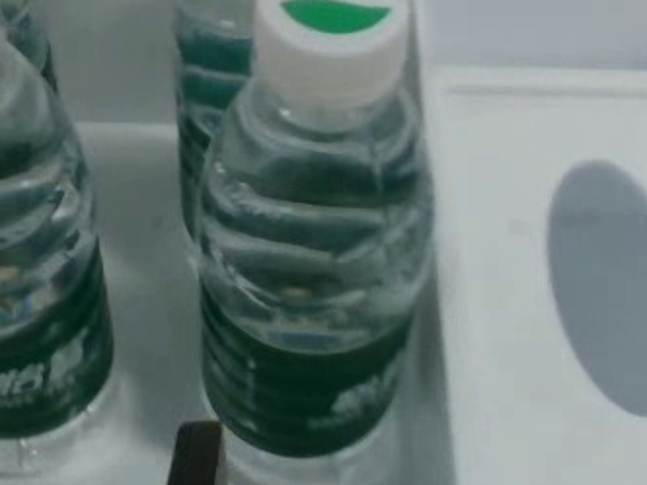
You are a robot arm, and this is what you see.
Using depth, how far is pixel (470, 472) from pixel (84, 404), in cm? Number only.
11.8
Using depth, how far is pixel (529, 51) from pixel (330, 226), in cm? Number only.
19.1
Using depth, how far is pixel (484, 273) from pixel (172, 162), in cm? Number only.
15.7
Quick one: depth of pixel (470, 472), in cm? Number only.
30.0
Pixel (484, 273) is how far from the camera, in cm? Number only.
34.1
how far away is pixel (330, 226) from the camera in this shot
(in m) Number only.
0.267
